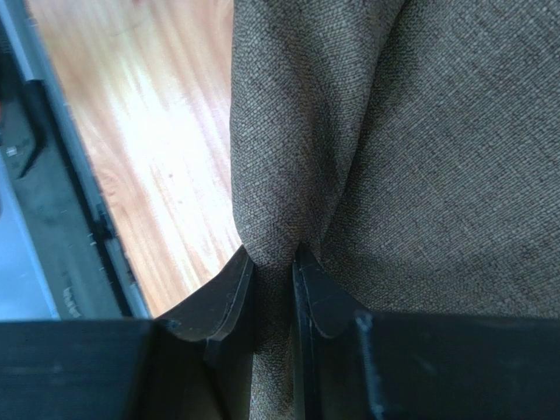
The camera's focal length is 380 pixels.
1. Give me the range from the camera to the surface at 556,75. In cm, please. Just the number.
9.7
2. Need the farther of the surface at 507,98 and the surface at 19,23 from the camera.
surface at 19,23
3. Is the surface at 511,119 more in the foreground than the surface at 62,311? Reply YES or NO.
YES.
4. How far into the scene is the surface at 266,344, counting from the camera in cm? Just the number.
12.6
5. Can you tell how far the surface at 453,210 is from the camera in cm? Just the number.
11.8
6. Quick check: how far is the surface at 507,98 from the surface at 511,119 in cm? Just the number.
0.6
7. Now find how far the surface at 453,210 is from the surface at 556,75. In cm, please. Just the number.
4.4
